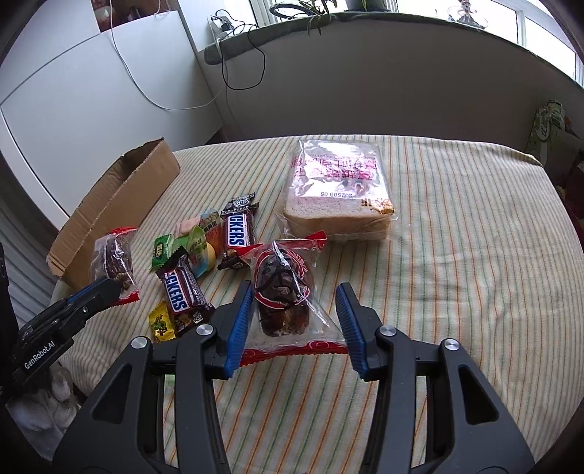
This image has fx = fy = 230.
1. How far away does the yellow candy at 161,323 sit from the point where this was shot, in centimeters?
15.4
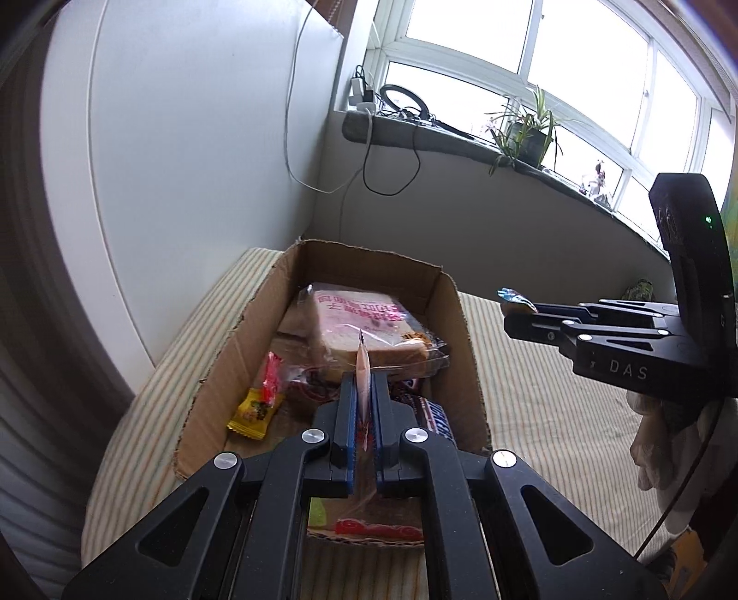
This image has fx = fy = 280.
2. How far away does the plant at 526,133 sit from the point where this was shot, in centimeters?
53.5
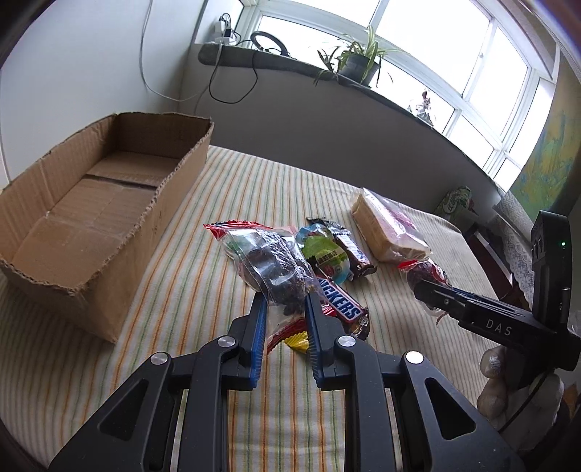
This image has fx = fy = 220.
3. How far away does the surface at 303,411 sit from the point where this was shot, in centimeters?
11.4
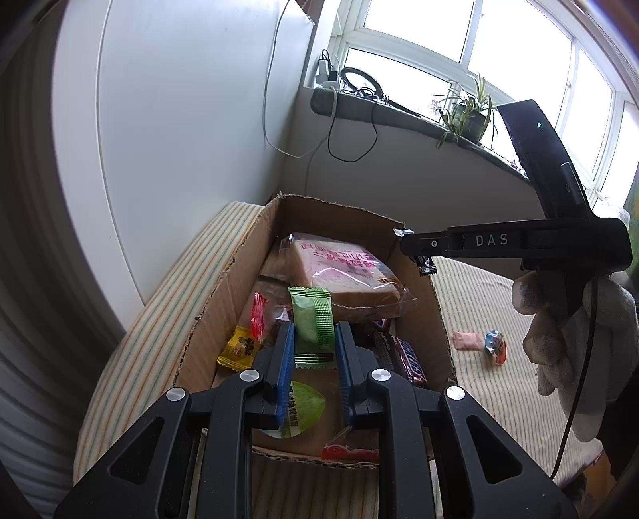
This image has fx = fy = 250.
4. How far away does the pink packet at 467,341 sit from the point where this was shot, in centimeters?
24.2
